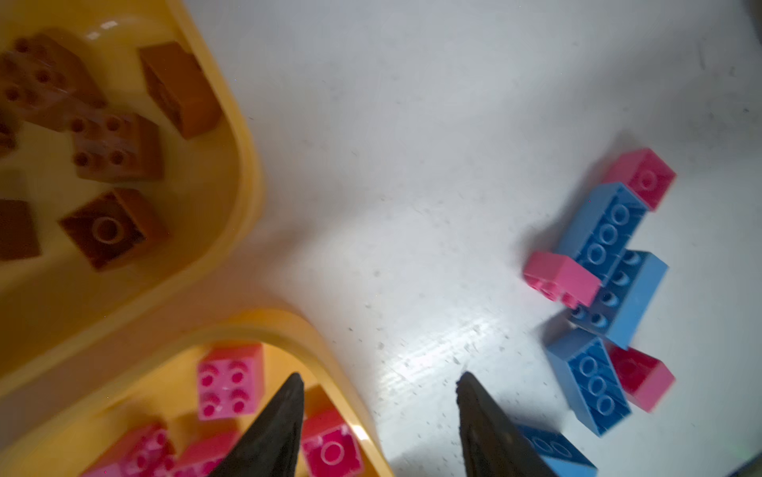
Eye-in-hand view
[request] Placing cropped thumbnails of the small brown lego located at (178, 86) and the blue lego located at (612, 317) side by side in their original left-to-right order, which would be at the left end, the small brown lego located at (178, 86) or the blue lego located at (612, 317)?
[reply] the small brown lego
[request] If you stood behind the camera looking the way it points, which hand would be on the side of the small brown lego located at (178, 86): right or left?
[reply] left
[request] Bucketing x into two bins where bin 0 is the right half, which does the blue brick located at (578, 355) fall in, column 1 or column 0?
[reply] column 0
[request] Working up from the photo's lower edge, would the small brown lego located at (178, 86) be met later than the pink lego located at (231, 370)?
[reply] yes
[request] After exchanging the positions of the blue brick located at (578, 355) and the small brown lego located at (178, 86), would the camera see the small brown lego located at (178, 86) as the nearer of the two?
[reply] no
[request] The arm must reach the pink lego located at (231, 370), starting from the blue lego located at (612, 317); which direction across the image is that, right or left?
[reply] left
